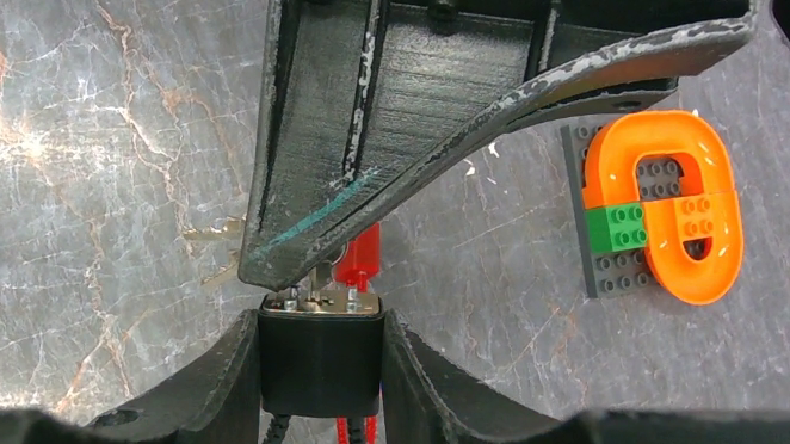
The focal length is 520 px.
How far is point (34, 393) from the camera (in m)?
0.265
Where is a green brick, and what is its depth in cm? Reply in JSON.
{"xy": [617, 234], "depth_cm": 34.9}
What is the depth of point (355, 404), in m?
0.139
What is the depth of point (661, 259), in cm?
36.1
